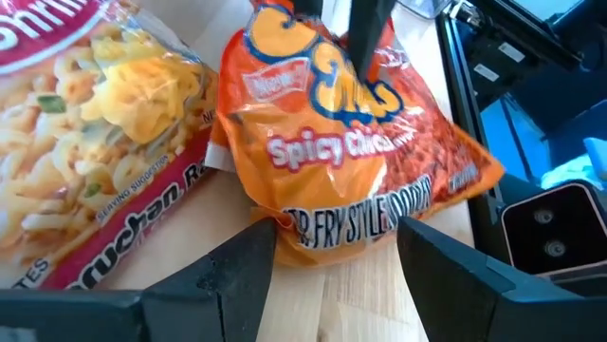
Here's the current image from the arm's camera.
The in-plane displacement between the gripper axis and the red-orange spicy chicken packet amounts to 0 inches right and 1 inch up.
